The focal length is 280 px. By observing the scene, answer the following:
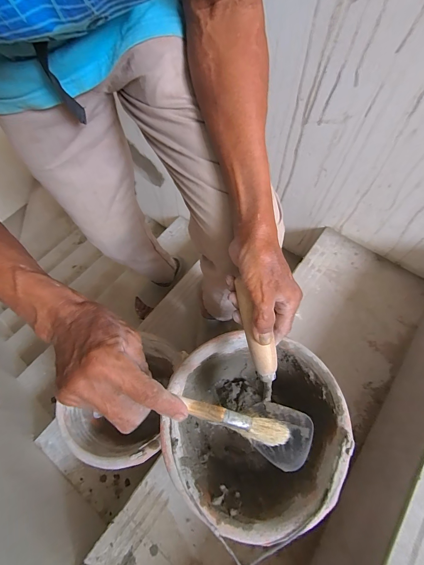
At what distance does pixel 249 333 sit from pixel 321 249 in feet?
1.455

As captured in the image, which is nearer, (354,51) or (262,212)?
(262,212)

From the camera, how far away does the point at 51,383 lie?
0.884m

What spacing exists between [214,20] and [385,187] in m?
0.438

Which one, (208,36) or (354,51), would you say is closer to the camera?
(208,36)

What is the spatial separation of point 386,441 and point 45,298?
0.521 m

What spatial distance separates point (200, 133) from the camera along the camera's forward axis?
314 millimetres

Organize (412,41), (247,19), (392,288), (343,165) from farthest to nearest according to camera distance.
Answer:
(392,288) → (343,165) → (412,41) → (247,19)

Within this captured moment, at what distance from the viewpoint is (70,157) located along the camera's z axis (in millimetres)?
443

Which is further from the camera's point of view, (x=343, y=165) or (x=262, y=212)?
(x=343, y=165)

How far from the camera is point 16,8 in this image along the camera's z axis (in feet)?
0.670

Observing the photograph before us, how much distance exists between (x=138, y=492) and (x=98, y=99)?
61.8cm

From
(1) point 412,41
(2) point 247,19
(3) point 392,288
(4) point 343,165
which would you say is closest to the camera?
(2) point 247,19

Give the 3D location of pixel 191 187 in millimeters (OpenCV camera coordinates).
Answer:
(-26, -119, 343)

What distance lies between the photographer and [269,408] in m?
0.317

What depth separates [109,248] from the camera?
0.625 metres

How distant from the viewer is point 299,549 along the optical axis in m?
0.430

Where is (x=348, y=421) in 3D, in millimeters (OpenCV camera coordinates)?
(185, 189, 376)

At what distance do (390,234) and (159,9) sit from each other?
0.567m

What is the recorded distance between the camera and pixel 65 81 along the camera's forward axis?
330mm

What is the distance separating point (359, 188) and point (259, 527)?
59.7 cm

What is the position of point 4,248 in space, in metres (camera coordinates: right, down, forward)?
(-0.208, -0.034, 0.277)

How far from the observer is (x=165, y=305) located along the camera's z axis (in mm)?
810
